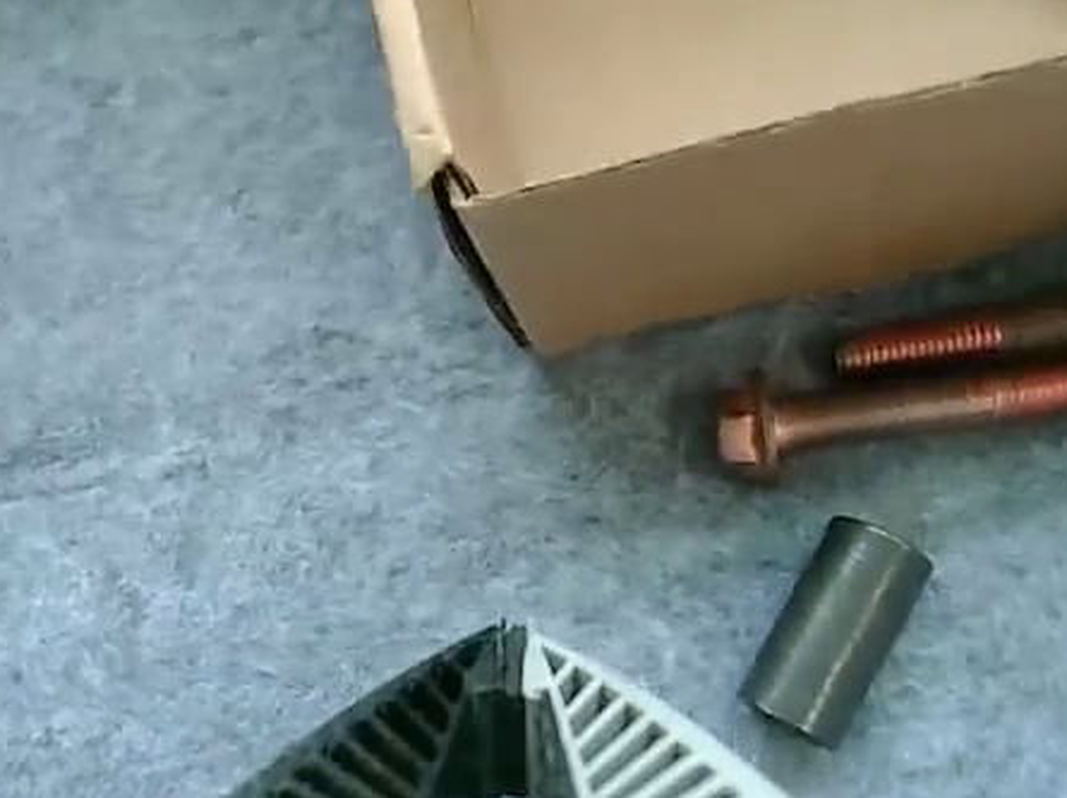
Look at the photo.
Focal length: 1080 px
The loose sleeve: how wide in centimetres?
approximately 1.7 cm
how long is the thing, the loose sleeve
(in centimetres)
approximately 3.4 cm
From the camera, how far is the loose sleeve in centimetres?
approximately 16.5 cm
